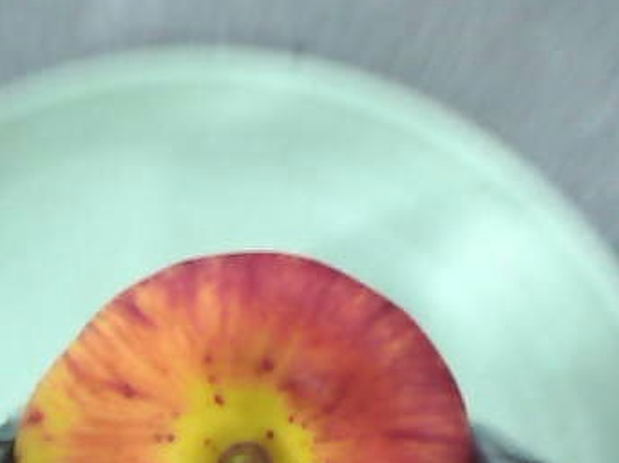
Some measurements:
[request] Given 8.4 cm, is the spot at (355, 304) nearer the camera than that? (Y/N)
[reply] N
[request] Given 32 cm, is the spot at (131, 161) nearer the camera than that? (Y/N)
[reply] Y
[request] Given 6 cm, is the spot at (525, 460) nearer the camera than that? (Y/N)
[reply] N
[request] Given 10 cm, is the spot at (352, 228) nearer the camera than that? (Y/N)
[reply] N
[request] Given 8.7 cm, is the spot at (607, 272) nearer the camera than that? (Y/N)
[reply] N
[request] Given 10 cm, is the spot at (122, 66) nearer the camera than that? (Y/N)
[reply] N
